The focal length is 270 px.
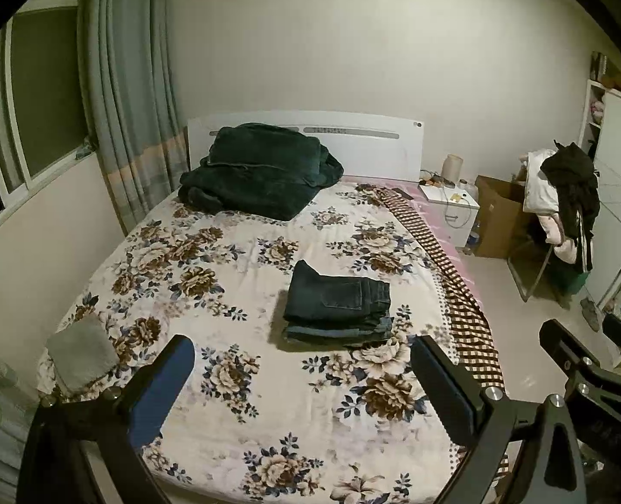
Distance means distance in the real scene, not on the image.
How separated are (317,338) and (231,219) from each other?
0.842 meters

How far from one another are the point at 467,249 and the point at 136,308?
2.270 m

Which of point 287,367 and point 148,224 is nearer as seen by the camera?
point 287,367

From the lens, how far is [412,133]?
1.711 metres

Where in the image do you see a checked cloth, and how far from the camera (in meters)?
[463,294], 0.902 meters

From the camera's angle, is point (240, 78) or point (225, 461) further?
point (240, 78)

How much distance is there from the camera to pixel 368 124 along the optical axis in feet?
5.624

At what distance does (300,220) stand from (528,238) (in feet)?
6.133

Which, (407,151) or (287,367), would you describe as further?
(407,151)

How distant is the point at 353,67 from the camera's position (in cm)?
152.2

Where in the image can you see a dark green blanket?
(255, 173)

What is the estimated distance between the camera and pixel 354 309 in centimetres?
72.1

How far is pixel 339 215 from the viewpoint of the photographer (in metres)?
1.392

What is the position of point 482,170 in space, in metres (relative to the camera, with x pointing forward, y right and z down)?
(1.832, 1.476, -0.704)

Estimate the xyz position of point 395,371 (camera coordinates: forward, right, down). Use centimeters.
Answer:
(68.7, 25.3, 35.0)

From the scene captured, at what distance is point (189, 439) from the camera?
0.520 m

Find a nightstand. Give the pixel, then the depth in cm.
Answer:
[449,204], 167.2 cm

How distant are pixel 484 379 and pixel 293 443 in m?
0.609

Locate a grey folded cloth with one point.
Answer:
(79,350)

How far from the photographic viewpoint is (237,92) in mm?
1688

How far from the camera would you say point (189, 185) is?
1.365 m

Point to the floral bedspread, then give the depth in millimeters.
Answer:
[230,397], 626 millimeters
